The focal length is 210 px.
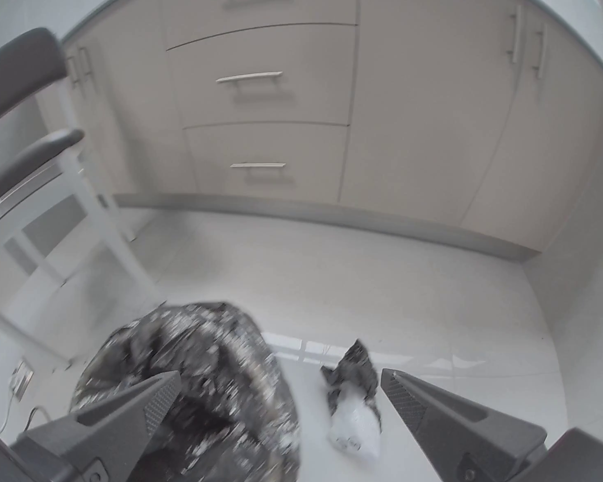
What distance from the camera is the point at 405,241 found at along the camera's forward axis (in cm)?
69.7

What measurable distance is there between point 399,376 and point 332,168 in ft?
1.765

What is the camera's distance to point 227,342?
0.601ft

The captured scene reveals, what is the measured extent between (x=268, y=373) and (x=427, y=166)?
1.868ft

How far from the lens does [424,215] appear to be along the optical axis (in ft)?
1.926

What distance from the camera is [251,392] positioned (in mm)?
153

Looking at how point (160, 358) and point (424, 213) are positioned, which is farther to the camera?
point (424, 213)

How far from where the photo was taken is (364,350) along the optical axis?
0.332 metres

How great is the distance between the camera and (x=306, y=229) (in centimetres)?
72.2

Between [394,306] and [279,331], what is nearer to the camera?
[279,331]

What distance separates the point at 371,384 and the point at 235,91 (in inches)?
26.34

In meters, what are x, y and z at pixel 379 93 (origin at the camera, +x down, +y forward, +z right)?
(-0.323, 0.412, 0.174)

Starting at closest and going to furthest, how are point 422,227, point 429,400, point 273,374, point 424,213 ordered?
point 429,400
point 273,374
point 424,213
point 422,227

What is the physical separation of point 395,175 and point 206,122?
1.701ft

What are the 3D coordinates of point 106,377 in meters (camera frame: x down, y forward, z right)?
(0.144, 0.142, -0.212)

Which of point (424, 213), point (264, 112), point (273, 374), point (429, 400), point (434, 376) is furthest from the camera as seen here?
point (424, 213)

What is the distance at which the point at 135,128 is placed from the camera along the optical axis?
0.525 metres

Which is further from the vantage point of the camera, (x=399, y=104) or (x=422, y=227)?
(x=422, y=227)

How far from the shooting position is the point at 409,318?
1.582 feet

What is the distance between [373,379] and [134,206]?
1146mm

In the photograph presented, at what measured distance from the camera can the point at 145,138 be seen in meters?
0.549

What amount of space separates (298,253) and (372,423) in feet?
1.533

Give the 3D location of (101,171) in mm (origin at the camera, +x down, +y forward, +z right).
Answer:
(-325, 646, -820)
